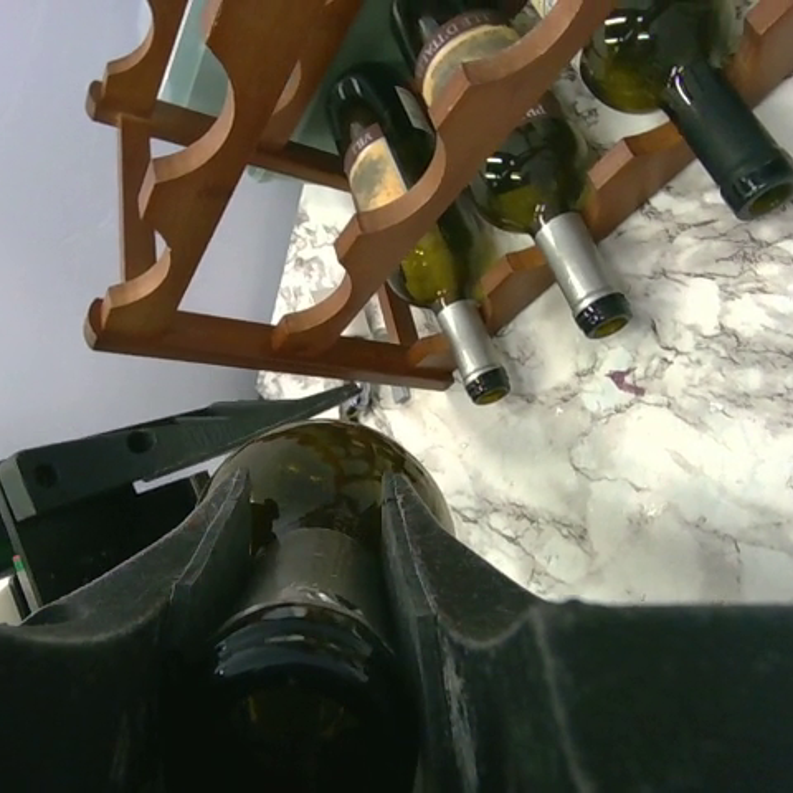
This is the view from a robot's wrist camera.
**Question:** Which image direction, right or left, takes a centred tool toward the black cap located at (605, 314)?
**Answer:** Right.

**Question:** If this photo were flipped top-to-bottom, on which side would the wine rack located at (275, 45) appear, left or right?
**Answer:** Left.

**Question:** Say the olive wine bottle located at (529, 189) is blown rightward. Does it drift toward the edge or the middle of the image?
**Answer:** The edge.

